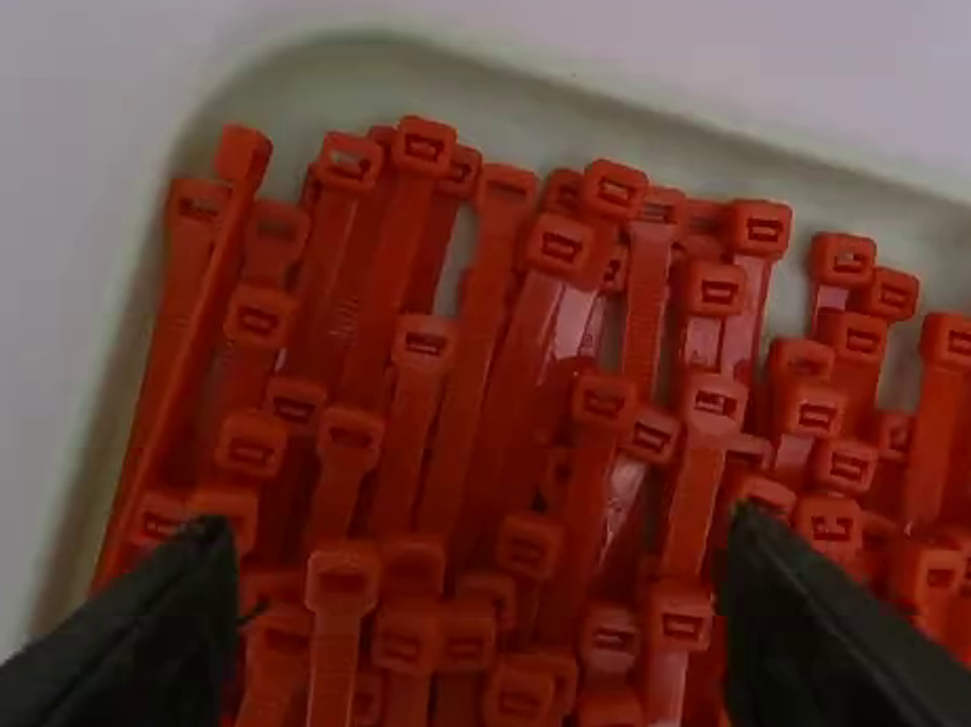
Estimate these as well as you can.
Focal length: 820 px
<question>how much further forward from the gripper tips to the tray at (x=396, y=72)
I need it in inches. Reply in plain English.</question>
<answer>The forward offset of the tray at (x=396, y=72) from the gripper's fingertips along the tool axis is 2.3 in.</answer>
<question>Where does the tray at (x=396, y=72) sit laterally compared with the fingertips (inches)? Reply in plain English.</question>
<answer>Seen from the wrist camera, the tray at (x=396, y=72) is offset from the fingertips by 0.5 in to the left.</answer>
<question>For the hand to aim right at the tray at (x=396, y=72), up or down according to its camera? Reply in plain English.</question>
<answer>To be aimed dead at the tray at (x=396, y=72), I should move in my camera view up.</answer>
